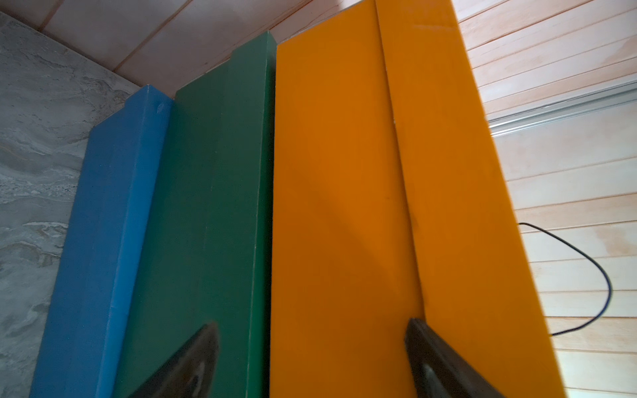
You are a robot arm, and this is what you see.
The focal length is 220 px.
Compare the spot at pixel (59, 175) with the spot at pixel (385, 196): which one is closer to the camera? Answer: The spot at pixel (385, 196).
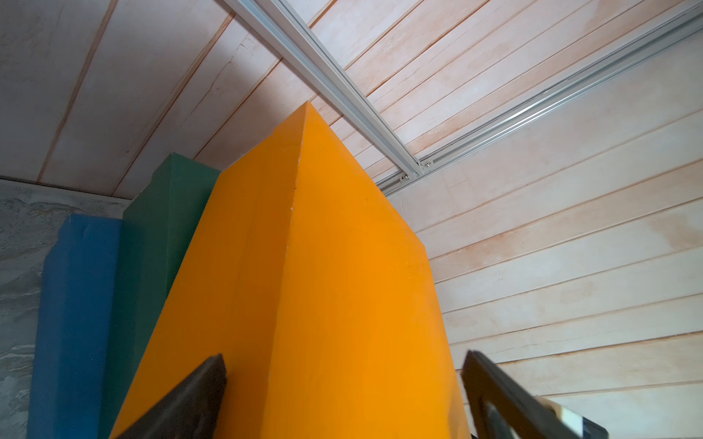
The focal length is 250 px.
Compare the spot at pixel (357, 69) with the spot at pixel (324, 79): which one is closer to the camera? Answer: The spot at pixel (324, 79).
